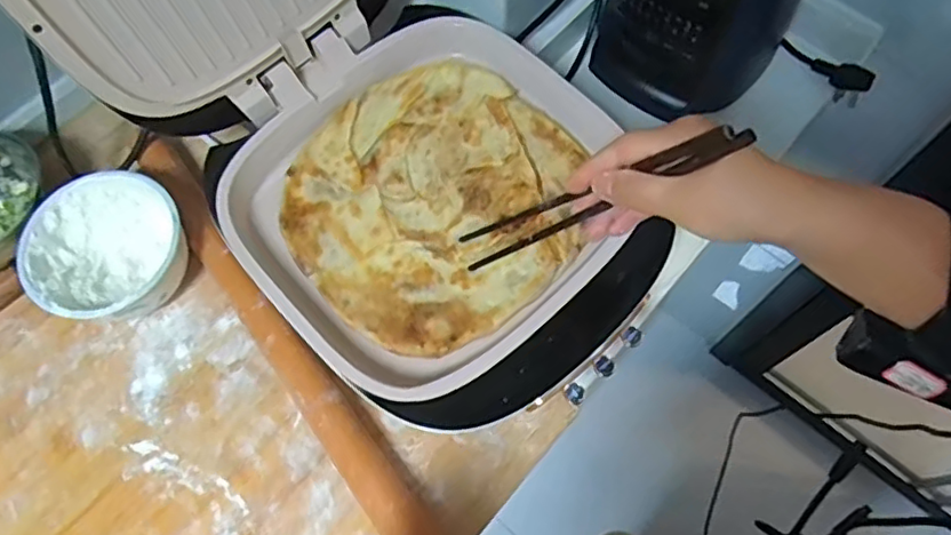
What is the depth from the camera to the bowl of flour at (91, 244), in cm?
56.3
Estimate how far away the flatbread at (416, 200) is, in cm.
54.3
